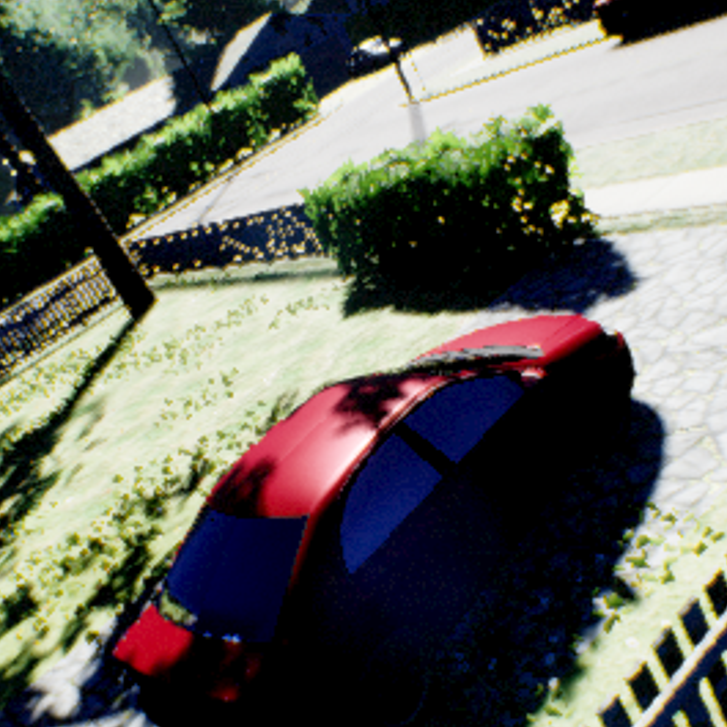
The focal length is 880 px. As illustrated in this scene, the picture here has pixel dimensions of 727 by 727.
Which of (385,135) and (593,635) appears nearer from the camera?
(593,635)

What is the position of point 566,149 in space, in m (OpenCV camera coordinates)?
(2.61, -2.74, 11.53)

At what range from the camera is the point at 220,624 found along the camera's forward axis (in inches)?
216

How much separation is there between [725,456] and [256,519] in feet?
11.7

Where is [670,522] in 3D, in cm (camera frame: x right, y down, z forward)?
(216, 114, 621)

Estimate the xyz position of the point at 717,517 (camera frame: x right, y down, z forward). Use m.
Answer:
(2.46, 1.08, 6.12)

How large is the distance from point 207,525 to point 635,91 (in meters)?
15.1

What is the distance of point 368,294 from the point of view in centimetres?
1461

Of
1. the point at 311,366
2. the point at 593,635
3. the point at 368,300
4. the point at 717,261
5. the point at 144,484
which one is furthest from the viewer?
the point at 368,300

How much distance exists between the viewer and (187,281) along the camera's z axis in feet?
77.0

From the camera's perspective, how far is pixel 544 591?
626 cm

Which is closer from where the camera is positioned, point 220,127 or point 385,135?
point 385,135

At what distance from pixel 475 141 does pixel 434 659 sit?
28.3ft

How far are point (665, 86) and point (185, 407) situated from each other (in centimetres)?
1107

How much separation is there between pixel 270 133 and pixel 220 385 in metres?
34.4

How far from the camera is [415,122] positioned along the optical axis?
28627 mm

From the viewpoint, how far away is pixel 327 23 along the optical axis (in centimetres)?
5897

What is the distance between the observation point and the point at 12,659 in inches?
361

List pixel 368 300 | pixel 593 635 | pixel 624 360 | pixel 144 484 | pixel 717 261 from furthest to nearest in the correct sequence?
pixel 368 300 > pixel 144 484 > pixel 717 261 > pixel 624 360 > pixel 593 635

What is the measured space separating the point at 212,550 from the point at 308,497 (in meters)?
0.84

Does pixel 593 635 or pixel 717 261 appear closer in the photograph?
pixel 593 635

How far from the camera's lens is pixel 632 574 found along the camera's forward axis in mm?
5998

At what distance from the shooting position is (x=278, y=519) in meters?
5.67
